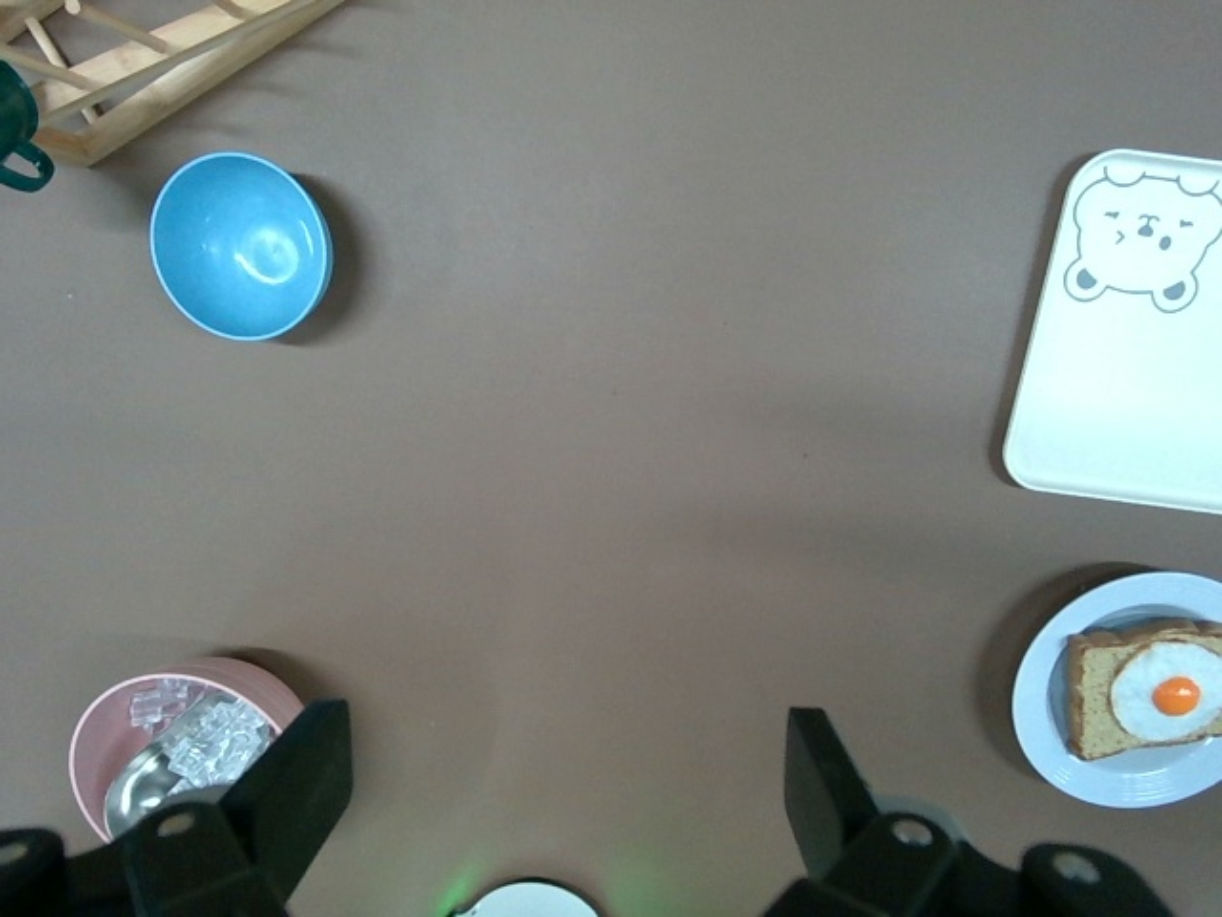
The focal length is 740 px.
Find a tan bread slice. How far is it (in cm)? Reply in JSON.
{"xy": [1100, 654], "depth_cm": 59.6}
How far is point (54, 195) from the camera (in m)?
0.595
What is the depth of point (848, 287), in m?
0.589
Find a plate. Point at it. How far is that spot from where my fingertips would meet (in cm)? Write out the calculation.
Where the fingertips would meet: at (570, 746), depth ≈ 16.4 cm
Plate: at (1114, 411), depth ≈ 59.9 cm
Ahead = object depth - fingertip depth = 59.9 - 16.4 = 43.5 cm
Right of the fingertips ≈ 41.6 cm
Down from the fingertips ≈ -10.7 cm
Distance = √(ahead² + right² + down²) = √(43.5² + 41.6² + (-10.7)²) = 61.1 cm
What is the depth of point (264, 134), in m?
0.580
